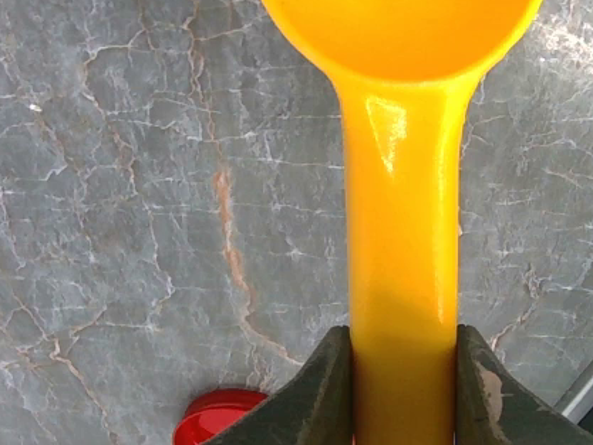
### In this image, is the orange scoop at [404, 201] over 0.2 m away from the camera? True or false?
False

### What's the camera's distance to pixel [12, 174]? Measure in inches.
10

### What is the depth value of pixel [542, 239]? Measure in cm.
21

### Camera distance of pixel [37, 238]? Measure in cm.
26

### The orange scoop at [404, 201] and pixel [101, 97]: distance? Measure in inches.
5

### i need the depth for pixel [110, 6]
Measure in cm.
20

